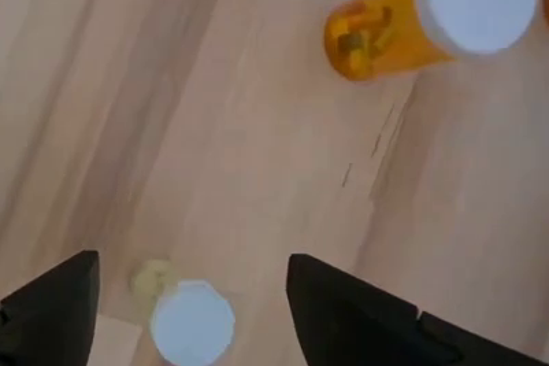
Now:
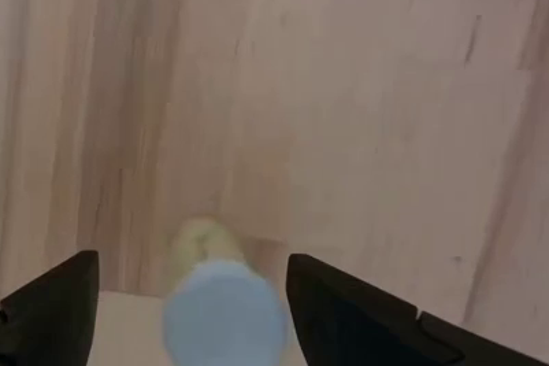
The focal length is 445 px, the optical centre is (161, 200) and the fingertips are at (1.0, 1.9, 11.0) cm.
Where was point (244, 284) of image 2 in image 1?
[212, 301]
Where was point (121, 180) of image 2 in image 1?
[105, 219]
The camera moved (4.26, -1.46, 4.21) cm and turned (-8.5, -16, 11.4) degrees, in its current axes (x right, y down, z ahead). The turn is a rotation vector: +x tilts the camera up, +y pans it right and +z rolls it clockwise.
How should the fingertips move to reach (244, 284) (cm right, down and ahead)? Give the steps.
In image 1: (212, 301)
Lens distortion: small
Corrected for the turn = (212, 301) rotated by (8.5, 16, -11.4) degrees = (357, 213)
Disparity in x = 357 - 244 = 113 px
Pixels from centre = 357 - 161 = 196 px
Depth = (focal length × move right - pixels from centre × move ahead) / disparity = (445 × 4.26 - 196 × 4.21) / 113 = (1895.7 - 825.16) / 113 = 1070.54 / 113 = 9.5 cm
Right of the camera = (x - centre x) × depth / focal length = (244 - 161) × 9.5 / 445 = 1.8 cm
Down from the camera = (y - centre y) × depth / focal length = (284 - 200) × 9.5 / 445 = 1.8 cm
Offset = (right, down, depth) - fingertips = (1.8, 1.8, 9.5) - (1.0, 1.9, 11.0) = (0.8, -0.1, -1.5) cm
Between the fingers? yes
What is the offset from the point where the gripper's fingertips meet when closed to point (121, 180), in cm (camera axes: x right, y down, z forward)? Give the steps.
In image 1: (105, 219)
Lens distortion: small
Corrected for the turn = (105, 219) rotated by (8.5, 16, -11.4) degrees = (228, 151)
Disparity in x = 228 - 121 = 107 px
Pixels from centre = 228 - 161 = 67 px
Depth = (focal length × move right - pixels from centre × move ahead) / disparity = (445 × 4.26 - 67 × 4.21) / 107 = (1895.7 - 282.07) / 107 = 1613.63 / 107 = 15.1 cm
Right of the camera = (x - centre x) × depth / focal length = (121 - 161) × 15.1 / 445 = -1.4 cm
Down from the camera = (y - centre y) × depth / focal length = (180 - 200) × 15.1 / 445 = -0.7 cm
Offset = (right, down, depth) - fingertips = (-1.4, -0.7, 15.1) - (1.0, 1.9, 11.0) = (-2.4, -2.6, 4.1) cm
Between the fingers? no
